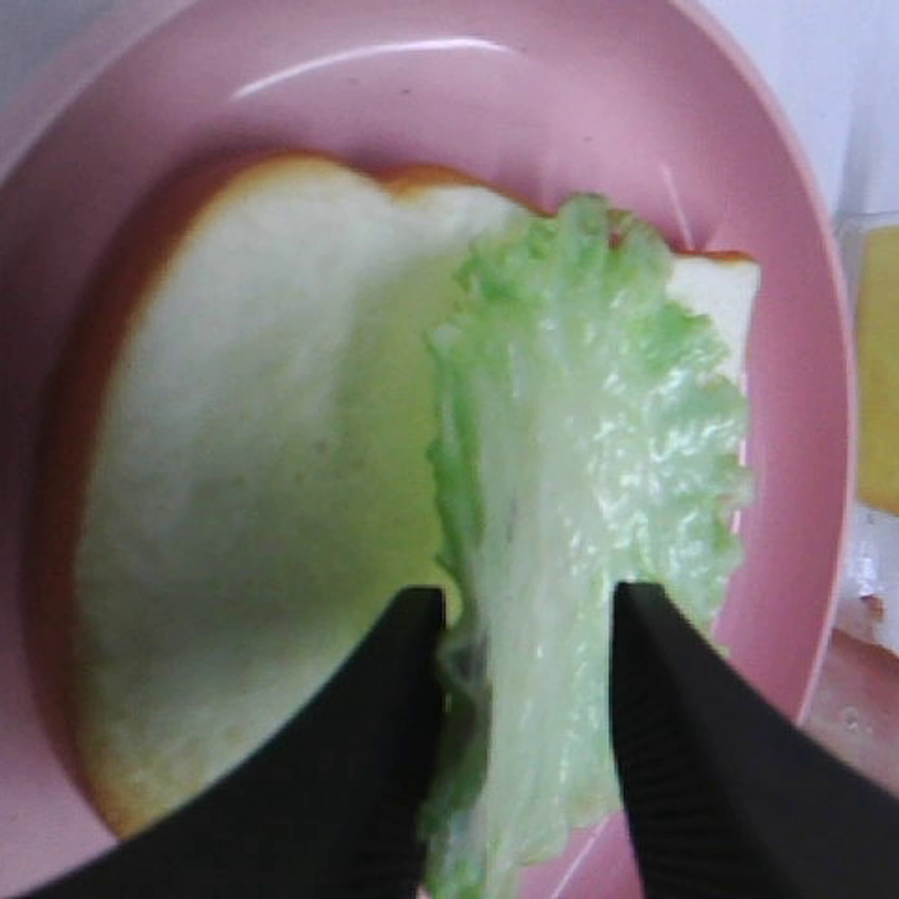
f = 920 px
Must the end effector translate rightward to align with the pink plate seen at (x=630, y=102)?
yes
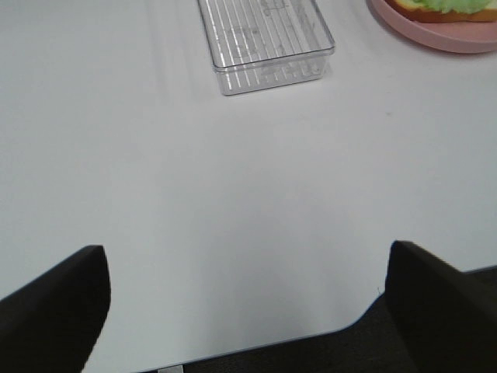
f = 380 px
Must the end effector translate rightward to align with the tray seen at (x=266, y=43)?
yes
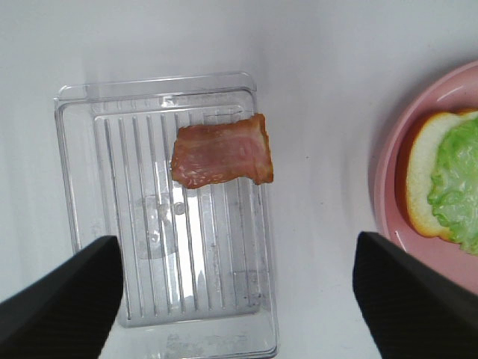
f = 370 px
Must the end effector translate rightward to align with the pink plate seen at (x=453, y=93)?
yes
